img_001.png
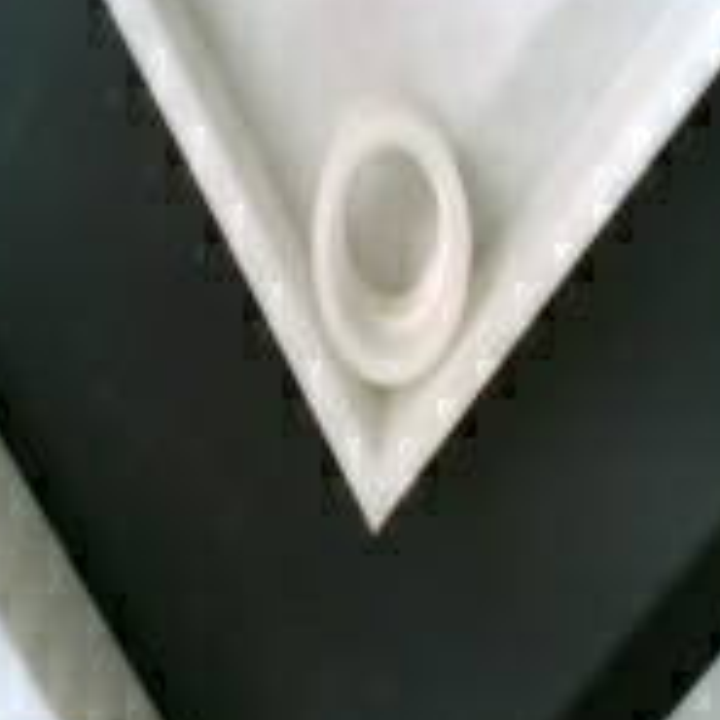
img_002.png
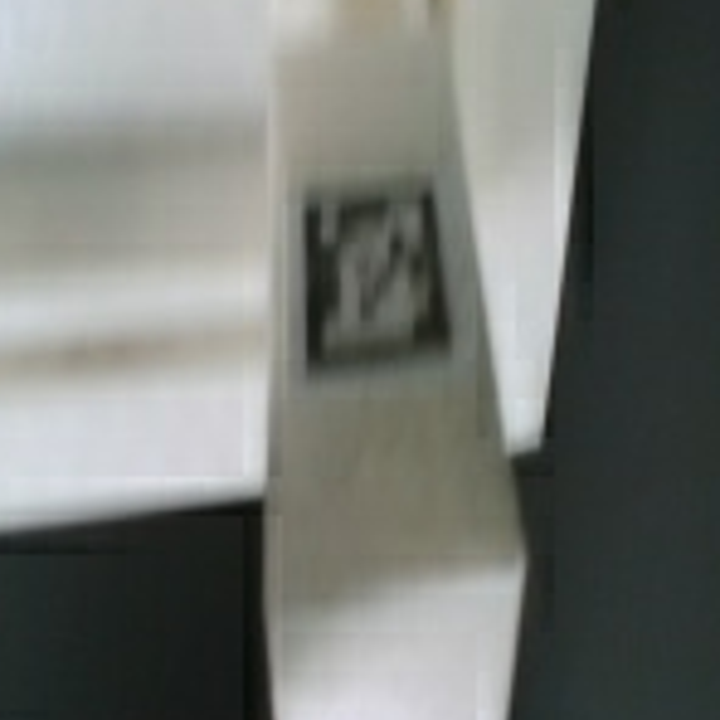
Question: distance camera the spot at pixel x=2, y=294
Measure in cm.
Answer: Approximately 16.2 centimetres

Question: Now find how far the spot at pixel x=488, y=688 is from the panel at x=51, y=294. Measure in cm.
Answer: Approximately 10.8 centimetres

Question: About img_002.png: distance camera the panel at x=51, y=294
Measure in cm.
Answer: Approximately 16.3 centimetres

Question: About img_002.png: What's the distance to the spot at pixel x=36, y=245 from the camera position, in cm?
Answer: Approximately 16.9 centimetres

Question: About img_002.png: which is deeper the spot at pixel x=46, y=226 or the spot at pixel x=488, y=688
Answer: The spot at pixel x=46, y=226

